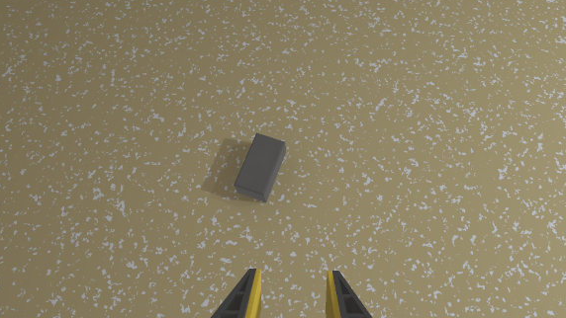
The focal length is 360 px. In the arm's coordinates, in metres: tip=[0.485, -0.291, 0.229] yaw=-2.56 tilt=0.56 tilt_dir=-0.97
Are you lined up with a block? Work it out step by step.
Block: at (260, 167)
Spot straight below the gripper: (295, 294)
Offset right in the picture ≈ -0.033 m
Offset up in the picture ≈ 0.101 m
Picture right, in the arm's axes = (cos(yaw), sin(yaw)) = (cos(-2.56), sin(-2.56)) = (-0.836, -0.549)
Picture up, in the arm's axes = (-sin(yaw), cos(yaw)) = (0.549, -0.836)
Move = offset right × picture right + offset up × picture up = -0.033 × (-0.836, -0.549) + 0.101 × (0.549, -0.836) = (0.083, -0.066) m
Target = tip + move = (0.485, -0.291) + (0.083, -0.066) = (0.568, -0.357) m
Distance to move = √(0.083² + (-0.066)²) = 0.106 m
Lined up (within 0.02 m)? 0.106 ≥ 0.02, so no
